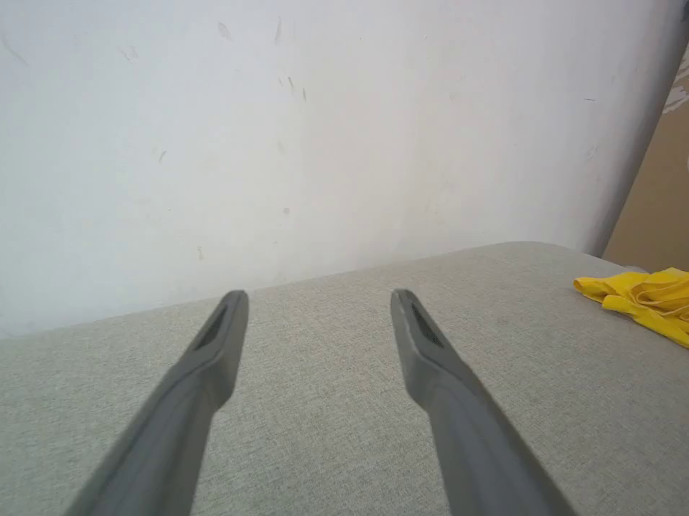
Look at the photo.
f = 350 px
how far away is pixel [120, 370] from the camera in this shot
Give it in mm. About 246 millimeters from the camera.
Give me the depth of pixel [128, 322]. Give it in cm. I'd estimate 30.2 centimeters.
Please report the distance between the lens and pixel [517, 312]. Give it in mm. About 339 millimeters.
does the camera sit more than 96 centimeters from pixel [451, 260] No.
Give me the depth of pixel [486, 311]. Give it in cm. That's 33.8 centimeters.
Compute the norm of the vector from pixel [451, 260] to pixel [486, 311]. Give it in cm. About 12.7 centimeters.
